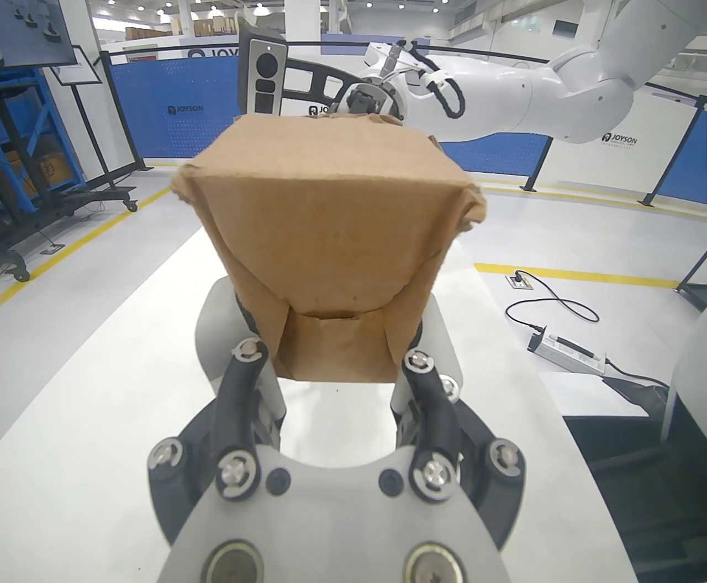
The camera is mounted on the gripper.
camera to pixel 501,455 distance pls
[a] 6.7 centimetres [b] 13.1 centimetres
[a]
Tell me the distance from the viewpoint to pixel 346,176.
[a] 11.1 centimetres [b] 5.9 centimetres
[b]
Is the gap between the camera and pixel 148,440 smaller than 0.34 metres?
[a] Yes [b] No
[a]
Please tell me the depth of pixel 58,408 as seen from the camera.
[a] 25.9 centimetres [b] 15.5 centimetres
[a]
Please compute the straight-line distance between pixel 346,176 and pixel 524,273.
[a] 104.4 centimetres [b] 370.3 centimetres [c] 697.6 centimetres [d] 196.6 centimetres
[d]
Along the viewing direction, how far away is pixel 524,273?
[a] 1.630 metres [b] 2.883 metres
[a]
